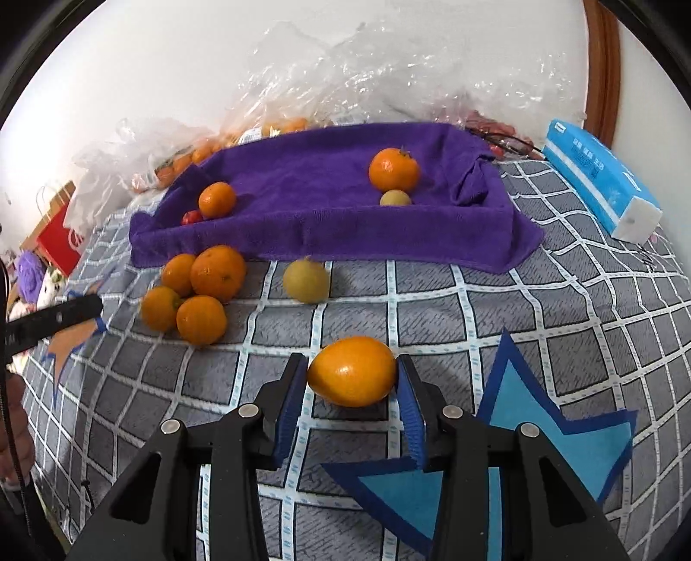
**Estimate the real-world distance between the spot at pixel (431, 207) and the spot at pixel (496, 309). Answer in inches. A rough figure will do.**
Around 3in.

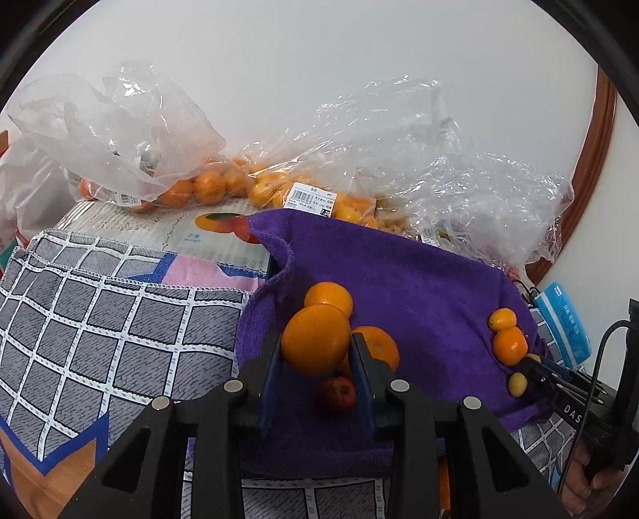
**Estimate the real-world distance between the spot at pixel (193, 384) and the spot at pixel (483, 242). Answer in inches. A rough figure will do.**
Around 14in.

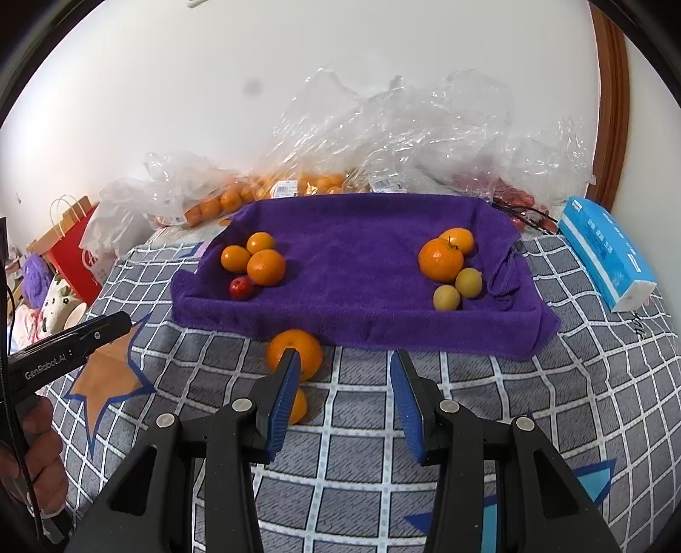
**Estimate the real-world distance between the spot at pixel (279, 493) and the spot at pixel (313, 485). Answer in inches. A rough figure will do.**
Around 1in.

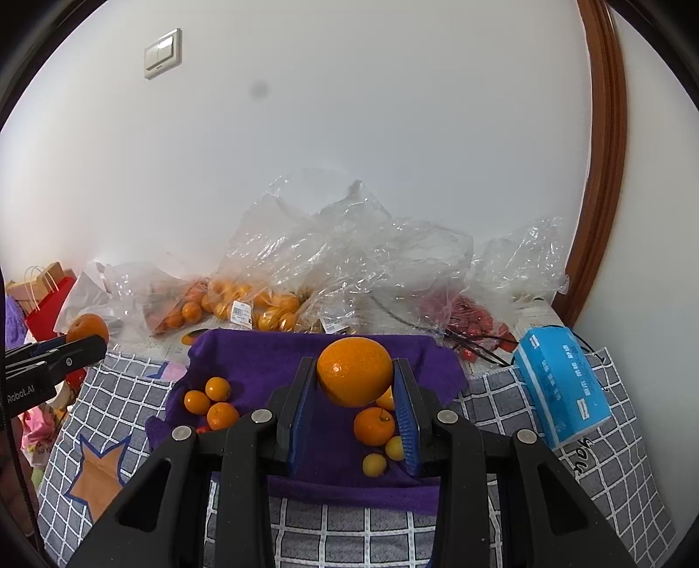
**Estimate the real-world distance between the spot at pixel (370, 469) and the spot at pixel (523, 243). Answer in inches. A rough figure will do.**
Around 15in.

